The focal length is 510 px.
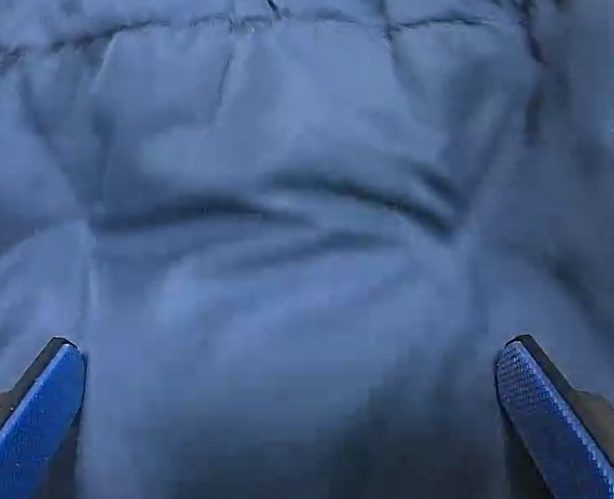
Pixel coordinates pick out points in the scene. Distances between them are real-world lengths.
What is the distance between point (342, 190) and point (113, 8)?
0.078 metres

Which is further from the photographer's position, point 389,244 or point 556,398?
point 389,244

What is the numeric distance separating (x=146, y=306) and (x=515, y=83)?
0.366 ft

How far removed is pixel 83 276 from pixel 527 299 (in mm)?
108

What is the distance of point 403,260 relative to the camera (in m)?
0.121

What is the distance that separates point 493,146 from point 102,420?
11.7 centimetres

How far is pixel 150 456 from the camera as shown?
0.104 meters

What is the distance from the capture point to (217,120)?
118mm

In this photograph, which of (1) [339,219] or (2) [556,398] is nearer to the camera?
(2) [556,398]

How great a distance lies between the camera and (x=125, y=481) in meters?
0.101

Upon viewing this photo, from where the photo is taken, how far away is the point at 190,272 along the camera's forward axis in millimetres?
116

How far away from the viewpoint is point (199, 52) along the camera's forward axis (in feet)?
0.389

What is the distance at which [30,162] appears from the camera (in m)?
0.118

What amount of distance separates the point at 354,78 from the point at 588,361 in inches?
3.52

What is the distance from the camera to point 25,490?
77mm

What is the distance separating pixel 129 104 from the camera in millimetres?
117

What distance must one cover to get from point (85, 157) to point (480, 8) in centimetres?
11.6

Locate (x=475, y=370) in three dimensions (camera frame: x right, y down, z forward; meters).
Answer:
(0.039, 0.029, 0.113)

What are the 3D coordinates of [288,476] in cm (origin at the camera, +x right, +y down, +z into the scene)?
(-0.4, 4.9, 10.3)

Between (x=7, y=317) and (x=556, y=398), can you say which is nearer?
(x=556, y=398)

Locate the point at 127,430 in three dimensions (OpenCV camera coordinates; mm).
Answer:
(-40, 41, 105)
